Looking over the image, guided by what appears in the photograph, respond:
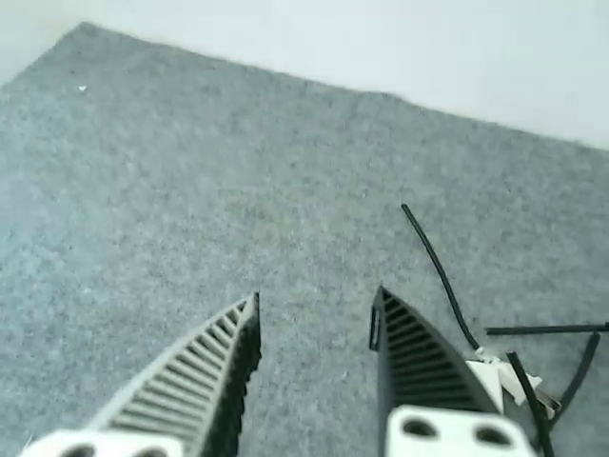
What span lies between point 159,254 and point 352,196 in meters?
0.162

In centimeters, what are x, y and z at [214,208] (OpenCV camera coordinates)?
(-7.2, -1.7, 35.2)

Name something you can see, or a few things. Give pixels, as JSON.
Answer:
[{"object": "black cord", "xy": [442, 277]}]

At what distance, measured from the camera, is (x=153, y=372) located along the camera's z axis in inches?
3.53

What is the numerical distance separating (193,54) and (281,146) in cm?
17.6

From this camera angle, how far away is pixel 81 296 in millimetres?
304

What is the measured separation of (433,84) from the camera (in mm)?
422

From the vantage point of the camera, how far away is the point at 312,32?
427 millimetres

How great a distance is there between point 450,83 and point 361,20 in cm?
10.4

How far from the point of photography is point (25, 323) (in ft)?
0.954

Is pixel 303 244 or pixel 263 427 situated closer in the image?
pixel 263 427

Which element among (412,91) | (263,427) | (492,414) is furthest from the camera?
(412,91)

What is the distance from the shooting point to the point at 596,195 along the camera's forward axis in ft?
1.214

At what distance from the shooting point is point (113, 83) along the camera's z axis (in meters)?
0.447

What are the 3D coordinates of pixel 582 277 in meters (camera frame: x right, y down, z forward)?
(0.209, 0.036, 0.321)

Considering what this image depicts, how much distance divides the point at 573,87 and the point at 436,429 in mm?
408

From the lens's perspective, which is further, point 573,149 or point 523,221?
point 573,149

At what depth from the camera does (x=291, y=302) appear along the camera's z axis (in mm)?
304
